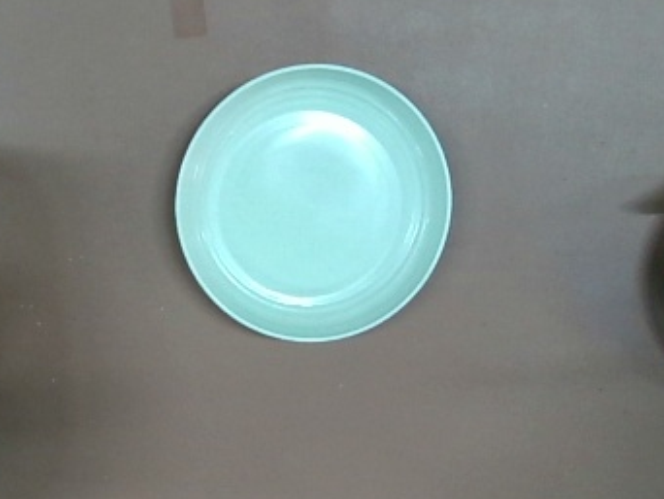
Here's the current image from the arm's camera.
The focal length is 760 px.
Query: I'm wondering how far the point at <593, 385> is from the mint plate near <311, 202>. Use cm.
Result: Around 28 cm
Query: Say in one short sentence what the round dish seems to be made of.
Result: It seems to be made of glossy ceramic or plastic.
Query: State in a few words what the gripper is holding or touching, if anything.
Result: Nothing that can be seen
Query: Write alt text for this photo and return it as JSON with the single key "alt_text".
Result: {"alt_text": "A shiny mint-green round plate on a plain brownish-grey surface, seen from above."}
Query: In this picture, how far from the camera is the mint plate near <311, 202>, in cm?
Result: Around 56 cm
